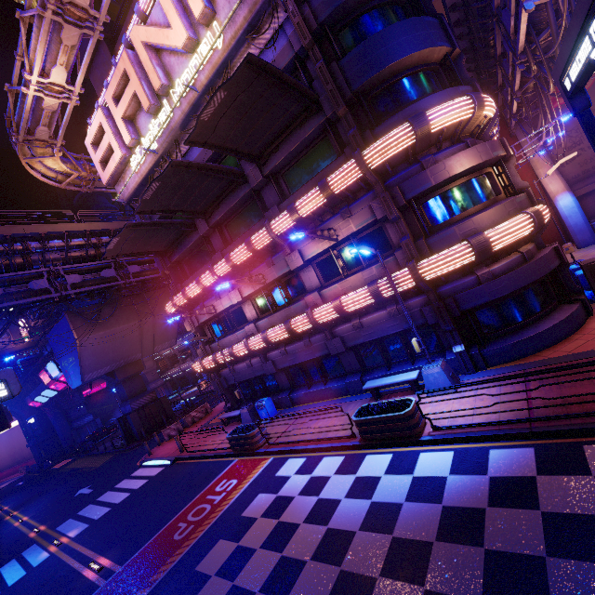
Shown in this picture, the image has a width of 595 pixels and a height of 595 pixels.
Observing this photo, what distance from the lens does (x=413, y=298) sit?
1222cm

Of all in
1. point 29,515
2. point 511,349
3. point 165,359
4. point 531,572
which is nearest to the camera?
point 531,572

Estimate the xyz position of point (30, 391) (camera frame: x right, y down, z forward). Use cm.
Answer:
(-3827, 1351, 4259)

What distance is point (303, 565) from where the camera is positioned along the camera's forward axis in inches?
266

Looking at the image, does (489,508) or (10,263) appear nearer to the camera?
(489,508)

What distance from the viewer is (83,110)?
66125 millimetres

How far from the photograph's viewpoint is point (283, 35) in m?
12.5

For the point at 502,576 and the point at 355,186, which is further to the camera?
the point at 355,186

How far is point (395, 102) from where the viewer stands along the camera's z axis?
11703 mm

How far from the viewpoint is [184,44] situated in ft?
44.0

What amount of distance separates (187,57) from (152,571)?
20548 mm

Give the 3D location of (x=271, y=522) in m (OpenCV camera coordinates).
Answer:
(-0.75, 6.58, 8.72)

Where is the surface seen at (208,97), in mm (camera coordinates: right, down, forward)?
(-4437, -10012, 14867)

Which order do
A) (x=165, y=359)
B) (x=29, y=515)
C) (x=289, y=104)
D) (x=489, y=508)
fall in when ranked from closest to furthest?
1. (x=489, y=508)
2. (x=289, y=104)
3. (x=29, y=515)
4. (x=165, y=359)

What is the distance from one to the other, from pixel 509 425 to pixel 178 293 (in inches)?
758

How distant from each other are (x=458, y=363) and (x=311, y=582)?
876 centimetres

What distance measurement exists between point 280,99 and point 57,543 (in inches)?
887

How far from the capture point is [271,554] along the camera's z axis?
7.53m

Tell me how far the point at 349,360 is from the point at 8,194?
291 ft

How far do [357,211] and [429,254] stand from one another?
11.3 ft

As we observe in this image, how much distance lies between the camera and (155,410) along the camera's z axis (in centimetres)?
3120

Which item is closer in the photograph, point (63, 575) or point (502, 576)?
point (502, 576)

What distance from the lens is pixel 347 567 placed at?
623 centimetres
